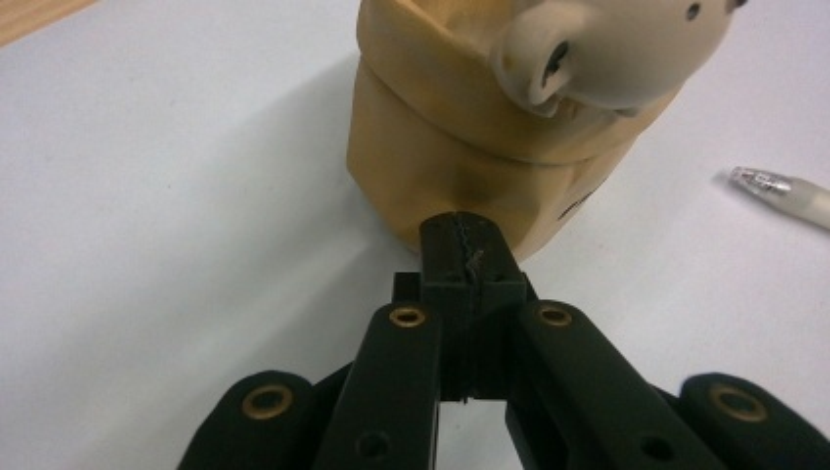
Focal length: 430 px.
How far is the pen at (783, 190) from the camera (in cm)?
13.9
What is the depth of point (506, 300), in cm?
7.6
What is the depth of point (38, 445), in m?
0.11
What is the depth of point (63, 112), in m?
0.15
